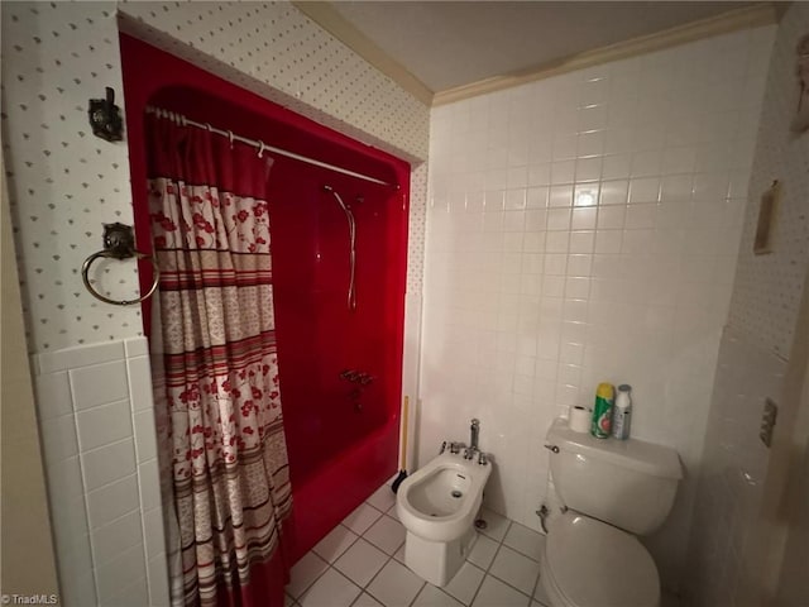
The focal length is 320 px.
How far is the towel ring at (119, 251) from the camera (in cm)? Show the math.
Endpoints: (120, 222), (120, 306)
True span ~ 19.3 cm
Span in pixels = 306 - 222 = 84 px
Depth = focal length * true span / span in pixels = 320 * 19.3 / 84 = 73.5 cm
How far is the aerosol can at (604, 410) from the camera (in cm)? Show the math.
Endpoints: (606, 382), (600, 438)
True span ~ 22.7 cm
Span in pixels = sqrt((606 - 600)**2 + (438 - 382)**2) = 56 px
Depth = focal length * true span / span in pixels = 320 * 22.7 / 56 = 129.7 cm
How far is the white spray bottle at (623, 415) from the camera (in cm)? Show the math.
Endpoints: (625, 384), (620, 439)
True span ~ 22.6 cm
Span in pixels = sqrt((625 - 620)**2 + (439 - 384)**2) = 55 px
Depth = focal length * true span / span in pixels = 320 * 22.6 / 55 = 131.5 cm
